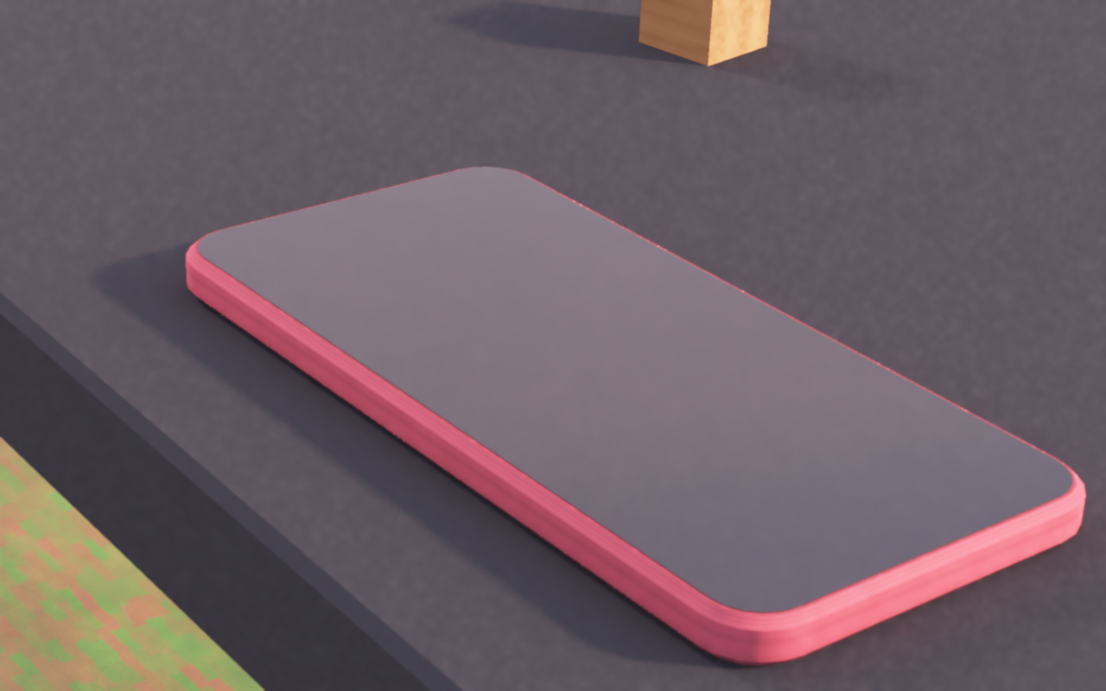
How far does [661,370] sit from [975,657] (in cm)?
7.9

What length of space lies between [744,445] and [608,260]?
6.9 centimetres

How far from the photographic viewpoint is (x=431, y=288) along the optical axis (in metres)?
0.42

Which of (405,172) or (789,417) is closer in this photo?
(789,417)

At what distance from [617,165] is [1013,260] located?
0.08m

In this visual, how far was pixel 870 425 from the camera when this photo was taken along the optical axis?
379mm

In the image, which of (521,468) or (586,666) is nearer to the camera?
(586,666)

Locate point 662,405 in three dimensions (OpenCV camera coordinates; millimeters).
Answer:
(17, 9, 382)

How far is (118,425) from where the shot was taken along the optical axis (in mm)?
393

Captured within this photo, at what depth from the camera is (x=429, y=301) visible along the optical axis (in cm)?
41.2

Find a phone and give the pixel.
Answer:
(640, 409)

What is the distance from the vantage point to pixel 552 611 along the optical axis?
343 mm

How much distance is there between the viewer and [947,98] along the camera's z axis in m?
0.54

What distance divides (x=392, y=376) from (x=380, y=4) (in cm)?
20.7

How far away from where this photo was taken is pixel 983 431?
379mm

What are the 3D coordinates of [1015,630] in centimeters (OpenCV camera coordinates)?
(6.5, 4.0, 34.4)

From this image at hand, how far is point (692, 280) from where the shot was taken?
0.42m

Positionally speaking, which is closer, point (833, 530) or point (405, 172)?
point (833, 530)
